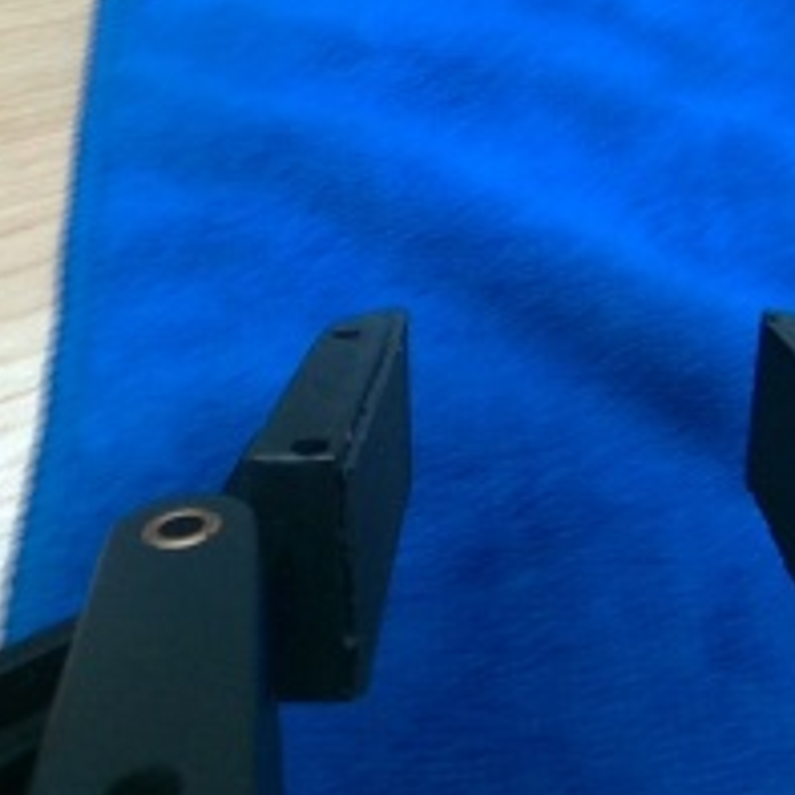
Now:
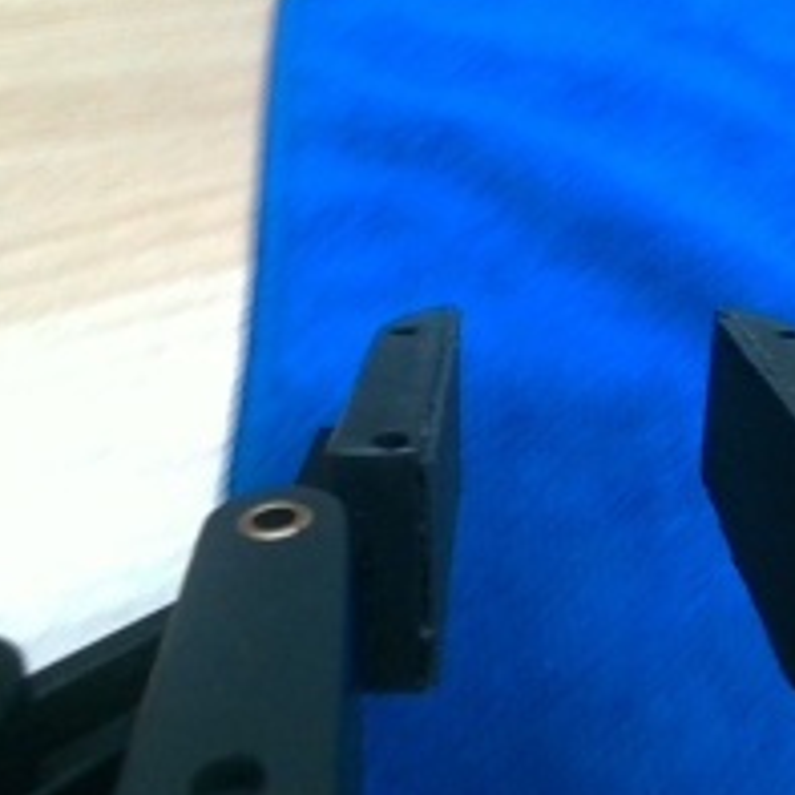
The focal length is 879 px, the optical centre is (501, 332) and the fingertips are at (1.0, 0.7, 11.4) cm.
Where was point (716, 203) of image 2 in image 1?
[576, 201]
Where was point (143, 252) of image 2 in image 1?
out of view
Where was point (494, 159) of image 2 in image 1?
[339, 166]
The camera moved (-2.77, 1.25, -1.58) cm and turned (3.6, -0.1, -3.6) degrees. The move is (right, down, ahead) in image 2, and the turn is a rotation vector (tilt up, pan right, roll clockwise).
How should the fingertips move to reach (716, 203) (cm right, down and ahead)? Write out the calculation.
Match in image 1: (576, 201)
Lens distortion: small
With the camera's turn undone = (576, 201) rotated by (-3.6, 0.1, 3.6) degrees = (583, 262)
Shift in x = 583 - 716 = -133 px
Pixels from centre = 583 - 501 = 82 px
Depth = (focal length * move right - pixels from centre * move ahead) / shift = (879 * (-2.77) - 82 * (-1.58)) / (-133) = (-2434.83 - (-129.56)) / (-133) = -2305.27 / (-133) = 17.3 cm
Right of the camera = (x - centre x) * depth / focal length = (716 - 501) * 17.3 / 879 = 4.2 cm
Down from the camera = (y - centre y) * depth / focal length = (203 - 332) * 17.3 / 879 = -2.5 cm
From the fingertips = (right, down, depth) - fingertips = (4.2, -2.5, 17.3) - (1.0, 0.7, 11.4) = (3.2, -3.2, 5.9) cm
Would the fingertips close on that exact spot? no
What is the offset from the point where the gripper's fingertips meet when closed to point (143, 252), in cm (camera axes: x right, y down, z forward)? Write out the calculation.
Match in image 1: out of view, so can't triangulate
Estimated depth ≈ 16.3 cm
Right of the camera = (x - centre x) * depth / focal length = (143 - 501) * 16.3 / 879 = -6.6 cm
Down from the camera = (y - centre y) * depth / focal length = (252 - 332) * 16.3 / 879 = -1.5 cm
From the fingertips = (right, down, depth) - fingertips = (-6.6, -1.5, 16.3) - (1.0, 0.7, 11.4) = (-7.6, -2.2, 4.9) cm
Would the fingertips close on that exact spot? no
